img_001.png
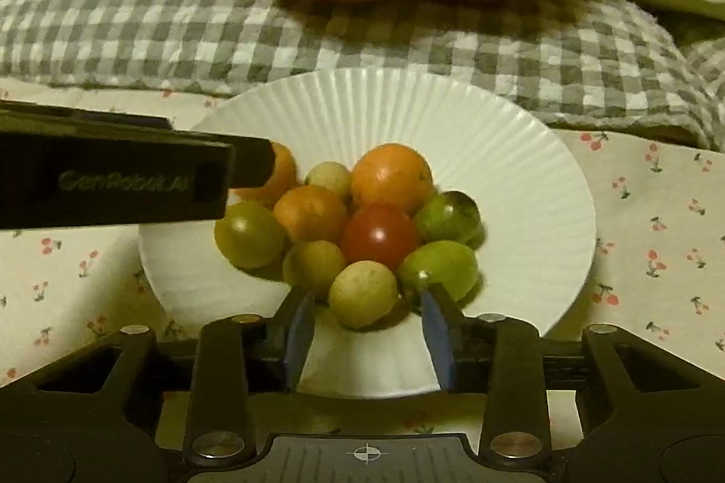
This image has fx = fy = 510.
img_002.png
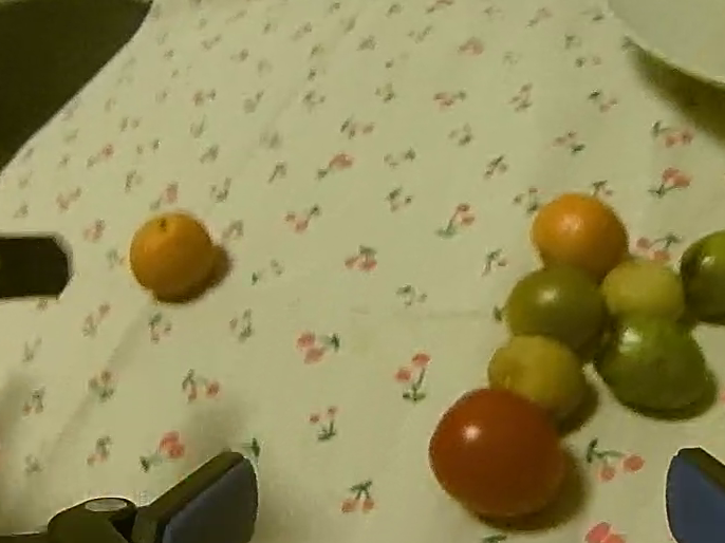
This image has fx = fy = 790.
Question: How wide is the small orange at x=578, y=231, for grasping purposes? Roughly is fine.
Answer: ~32 millimetres

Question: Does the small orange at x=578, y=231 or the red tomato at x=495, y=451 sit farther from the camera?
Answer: the small orange

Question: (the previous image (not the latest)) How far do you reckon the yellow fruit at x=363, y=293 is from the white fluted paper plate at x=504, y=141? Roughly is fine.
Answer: ~127 millimetres

